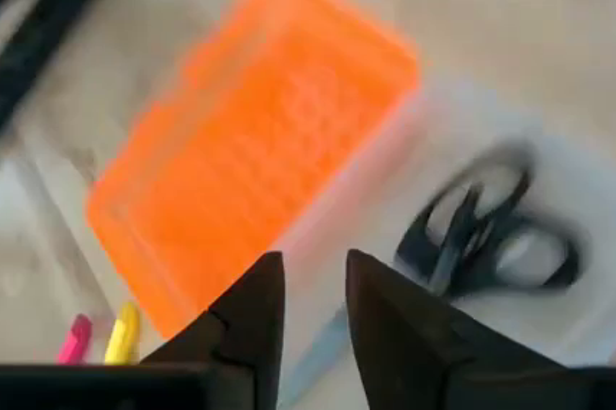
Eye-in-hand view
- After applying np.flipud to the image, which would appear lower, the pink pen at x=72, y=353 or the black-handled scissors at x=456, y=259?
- the black-handled scissors
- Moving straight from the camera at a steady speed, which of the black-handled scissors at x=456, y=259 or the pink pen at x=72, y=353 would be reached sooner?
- the black-handled scissors
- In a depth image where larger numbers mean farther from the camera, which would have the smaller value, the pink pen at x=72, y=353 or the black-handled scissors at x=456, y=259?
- the black-handled scissors
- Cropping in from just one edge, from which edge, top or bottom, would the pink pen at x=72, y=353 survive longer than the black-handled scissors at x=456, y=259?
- top
